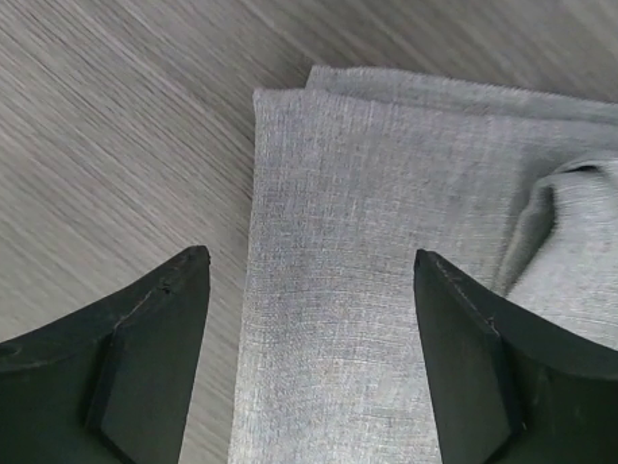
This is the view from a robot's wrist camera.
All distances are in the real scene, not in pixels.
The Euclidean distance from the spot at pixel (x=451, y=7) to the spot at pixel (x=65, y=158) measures 5.3 in.
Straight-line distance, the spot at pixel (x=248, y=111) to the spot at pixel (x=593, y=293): 5.1 in.
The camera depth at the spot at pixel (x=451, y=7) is 6.0 in.
